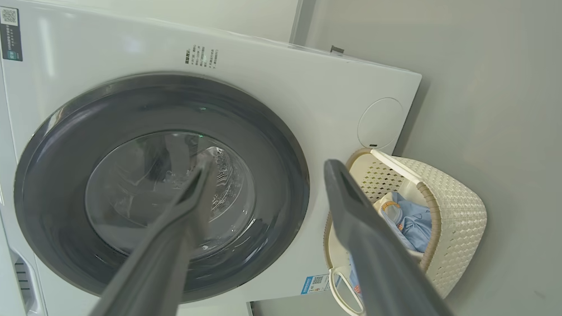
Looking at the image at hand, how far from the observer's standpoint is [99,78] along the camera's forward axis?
369 mm

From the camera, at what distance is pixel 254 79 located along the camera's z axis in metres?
0.436

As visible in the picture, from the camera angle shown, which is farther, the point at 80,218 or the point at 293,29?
the point at 293,29

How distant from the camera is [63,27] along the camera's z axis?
32.8 cm

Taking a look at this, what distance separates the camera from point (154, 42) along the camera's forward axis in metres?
0.373

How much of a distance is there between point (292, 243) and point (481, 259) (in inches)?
13.33

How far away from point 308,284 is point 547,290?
18.20 inches

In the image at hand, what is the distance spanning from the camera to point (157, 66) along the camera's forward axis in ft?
1.268

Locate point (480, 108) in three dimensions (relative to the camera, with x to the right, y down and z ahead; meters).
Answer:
(0.323, -0.082, 0.470)

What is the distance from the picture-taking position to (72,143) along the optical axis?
0.357 meters

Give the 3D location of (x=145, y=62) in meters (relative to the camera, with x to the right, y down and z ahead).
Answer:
(-0.194, -0.136, 0.379)

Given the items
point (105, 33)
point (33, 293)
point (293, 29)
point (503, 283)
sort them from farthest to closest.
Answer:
point (293, 29) > point (33, 293) > point (503, 283) > point (105, 33)

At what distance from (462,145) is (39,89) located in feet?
2.164

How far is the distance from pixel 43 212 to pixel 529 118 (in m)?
0.719

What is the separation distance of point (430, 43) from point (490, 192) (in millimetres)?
308

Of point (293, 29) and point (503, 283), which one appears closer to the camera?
point (503, 283)

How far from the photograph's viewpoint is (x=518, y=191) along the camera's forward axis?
1.346 ft

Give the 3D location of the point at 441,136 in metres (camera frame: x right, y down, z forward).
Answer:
(0.295, -0.040, 0.534)

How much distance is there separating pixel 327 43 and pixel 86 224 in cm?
85.8

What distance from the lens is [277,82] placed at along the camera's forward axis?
450mm

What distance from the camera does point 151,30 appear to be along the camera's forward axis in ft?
1.201

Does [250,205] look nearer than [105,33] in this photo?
No

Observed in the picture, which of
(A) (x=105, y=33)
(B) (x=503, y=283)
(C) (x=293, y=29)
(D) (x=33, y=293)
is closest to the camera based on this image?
(A) (x=105, y=33)
